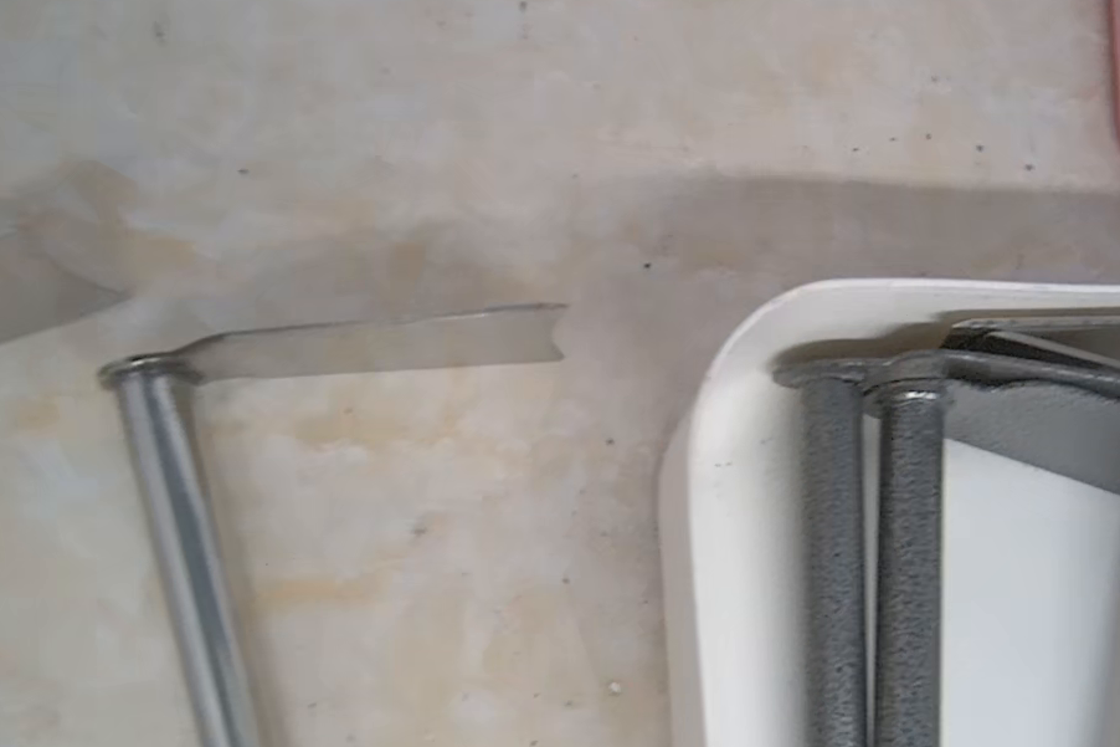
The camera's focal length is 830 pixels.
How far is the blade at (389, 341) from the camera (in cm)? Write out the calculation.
Physical size ~ 12.0 cm
Edge pixels: (180, 355), (552, 331)
Apparent size = sqrt((552 - 180)**2 + (355 - 331)**2) = 373 px
Depth = focal length * physical size / apparent size = 830 * 12.0 / 373 = 26.7 cm
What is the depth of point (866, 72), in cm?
33.6
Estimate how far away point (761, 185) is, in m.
0.32
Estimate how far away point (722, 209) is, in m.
0.32
